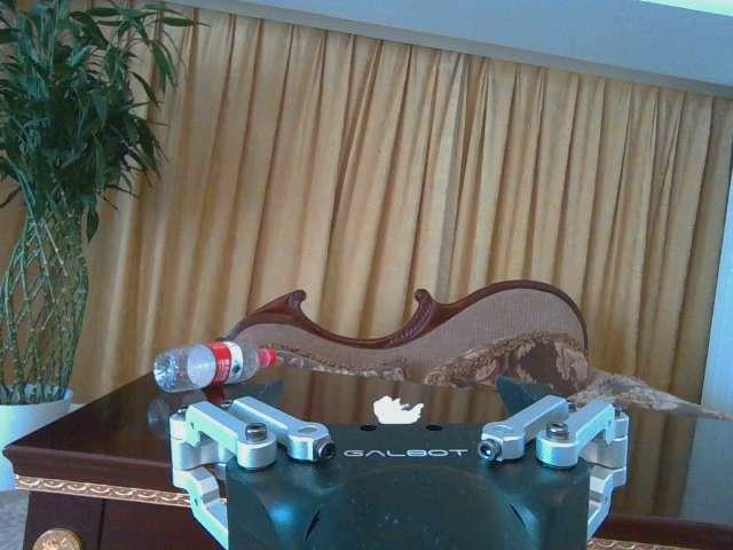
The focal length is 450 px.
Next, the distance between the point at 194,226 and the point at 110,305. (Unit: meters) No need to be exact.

0.62

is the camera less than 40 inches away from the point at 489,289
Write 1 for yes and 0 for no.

0

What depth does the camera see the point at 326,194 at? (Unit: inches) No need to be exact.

99

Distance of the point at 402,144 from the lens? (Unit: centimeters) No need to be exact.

259

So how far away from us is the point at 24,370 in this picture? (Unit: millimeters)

1895

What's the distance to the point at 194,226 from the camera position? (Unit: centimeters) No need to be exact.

250

